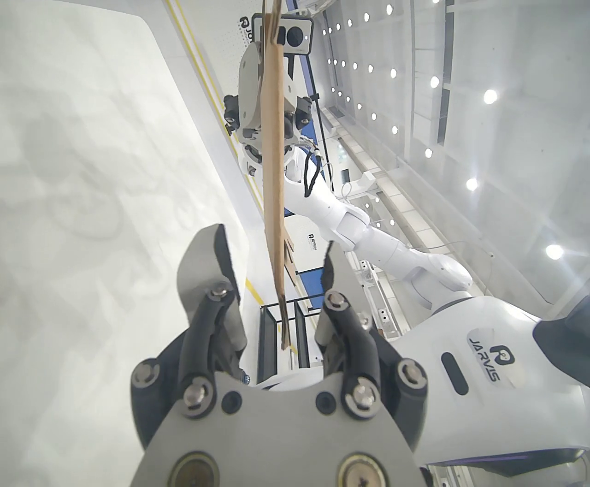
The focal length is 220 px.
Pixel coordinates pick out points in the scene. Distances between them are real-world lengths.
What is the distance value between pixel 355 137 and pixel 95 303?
7.121 meters

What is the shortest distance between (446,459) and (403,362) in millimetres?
482

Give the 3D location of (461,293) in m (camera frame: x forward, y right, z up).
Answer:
(0.497, 0.419, -0.107)

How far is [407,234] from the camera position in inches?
198.23

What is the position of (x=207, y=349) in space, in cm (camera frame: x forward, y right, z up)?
(7.0, -2.4, -3.3)

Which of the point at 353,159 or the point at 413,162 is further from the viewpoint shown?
the point at 353,159

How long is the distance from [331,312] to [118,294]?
248 millimetres

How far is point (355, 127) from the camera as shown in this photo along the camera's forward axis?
20.351 feet

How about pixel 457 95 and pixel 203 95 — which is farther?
pixel 457 95

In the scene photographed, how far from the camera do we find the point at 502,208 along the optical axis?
10.349 ft

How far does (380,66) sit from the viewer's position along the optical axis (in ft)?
15.483

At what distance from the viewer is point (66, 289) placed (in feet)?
0.597

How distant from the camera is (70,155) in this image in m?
0.210

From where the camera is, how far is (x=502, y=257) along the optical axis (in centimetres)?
336.8

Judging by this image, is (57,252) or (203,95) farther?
(203,95)

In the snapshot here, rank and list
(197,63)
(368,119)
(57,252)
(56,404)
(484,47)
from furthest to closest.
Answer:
1. (368,119)
2. (484,47)
3. (197,63)
4. (57,252)
5. (56,404)

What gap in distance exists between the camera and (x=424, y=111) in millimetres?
4091

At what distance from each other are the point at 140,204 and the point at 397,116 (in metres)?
6.072

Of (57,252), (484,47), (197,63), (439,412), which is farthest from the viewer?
(484,47)

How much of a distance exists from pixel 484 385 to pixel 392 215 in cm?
580.3

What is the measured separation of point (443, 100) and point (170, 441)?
17.338ft

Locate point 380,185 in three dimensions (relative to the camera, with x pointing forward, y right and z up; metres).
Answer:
(5.681, 2.580, 1.628)

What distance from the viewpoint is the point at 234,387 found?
0.200ft
